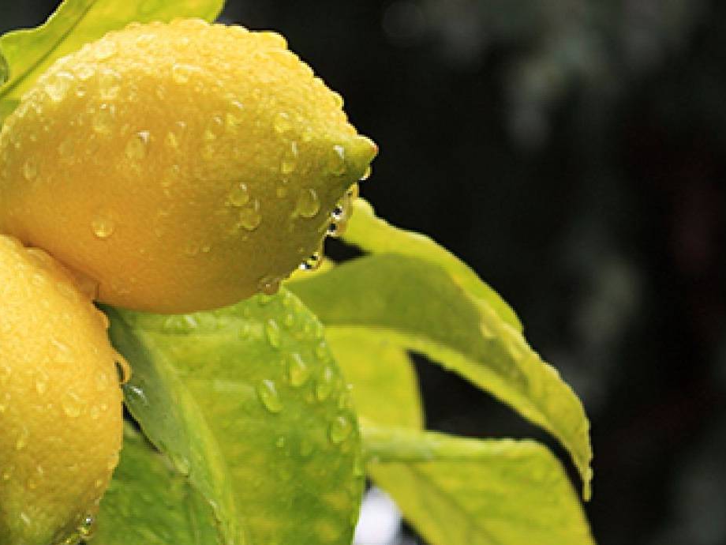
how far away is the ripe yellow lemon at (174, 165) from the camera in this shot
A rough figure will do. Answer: 35 cm
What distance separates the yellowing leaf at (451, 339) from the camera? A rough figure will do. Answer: 45 cm
